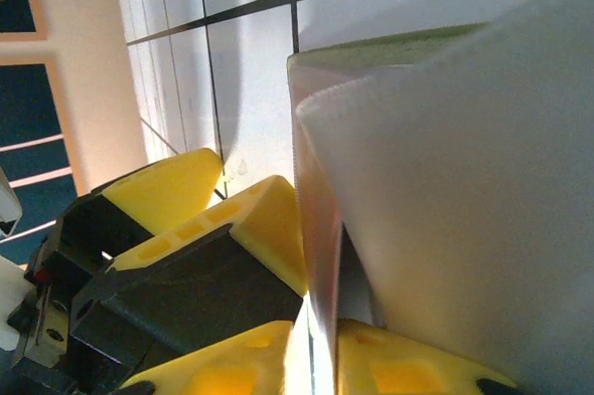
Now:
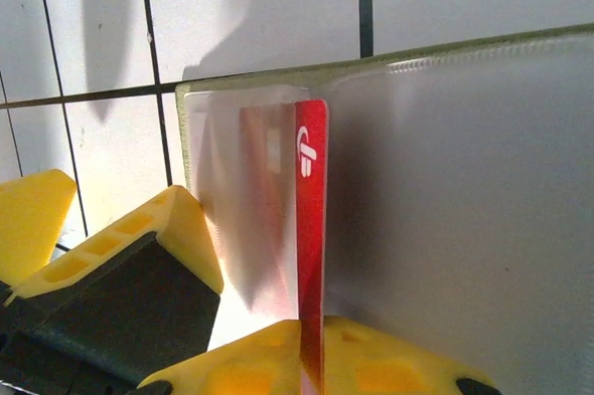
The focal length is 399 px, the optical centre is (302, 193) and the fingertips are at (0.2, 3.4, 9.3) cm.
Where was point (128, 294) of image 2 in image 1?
[194, 283]
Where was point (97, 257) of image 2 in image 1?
[178, 242]
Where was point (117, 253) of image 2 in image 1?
[194, 241]
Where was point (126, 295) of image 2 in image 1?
[191, 284]
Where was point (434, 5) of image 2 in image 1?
out of view
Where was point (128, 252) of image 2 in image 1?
[201, 242]
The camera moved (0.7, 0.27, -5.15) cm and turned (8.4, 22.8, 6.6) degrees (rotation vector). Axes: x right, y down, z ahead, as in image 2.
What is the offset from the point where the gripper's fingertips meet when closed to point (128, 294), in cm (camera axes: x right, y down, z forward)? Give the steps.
In image 1: (194, 283)
Lens distortion: small
Corrected for the turn = (194, 283) rotated by (-8.4, -22.8, -6.6) degrees = (-2, 403)
Shift in x = -2 − 128 = -130 px
Pixels from centre = -2 − 302 = -304 px
Depth = (focal length × move right − pixels from centre × move ahead) ÷ shift = (399 × 0.7 − (-304) × (-5.15)) ÷ (-130) = (279.3 − 1565.6) ÷ (-130) = -1286.3 ÷ (-130) = 9.9 cm
Right of the camera = (x − centre x) × depth ÷ focal length = (128 − 302) × 9.9 ÷ 399 = -4.3 cm
Down from the camera = (y − centre y) × depth ÷ focal length = (294 − 193) × 9.9 ÷ 399 = 2.5 cm
Offset = (right, down, depth) − fingertips = (-4.3, 2.5, 9.9) − (0.2, 3.4, 9.3) = (-4.5, -0.9, 0.6) cm
Would closing now pinch that exact spot? maybe
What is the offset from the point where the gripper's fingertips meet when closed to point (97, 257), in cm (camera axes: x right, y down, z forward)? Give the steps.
In image 1: (178, 242)
Lens distortion: small
Corrected for the turn = (178, 242) rotated by (-8.4, -22.8, -6.6) degrees = (-30, 353)
Shift in x = -30 − 97 = -127 px
Pixels from centre = -30 − 302 = -332 px
Depth = (focal length × move right − pixels from centre × move ahead) ÷ shift = (399 × 0.7 − (-332) × (-5.15)) ÷ (-127) = (279.3 − 1709.8) ÷ (-127) = -1430.5 ÷ (-127) = 11.3 cm
Right of the camera = (x − centre x) × depth ÷ focal length = (97 − 302) × 11.3 ÷ 399 = -5.8 cm
Down from the camera = (y − centre y) × depth ÷ focal length = (257 − 193) × 11.3 ÷ 399 = 1.8 cm
Offset = (right, down, depth) − fingertips = (-5.8, 1.8, 11.3) − (0.2, 3.4, 9.3) = (-6.0, -1.6, 2.0) cm
Would closing now pinch that exact spot? no
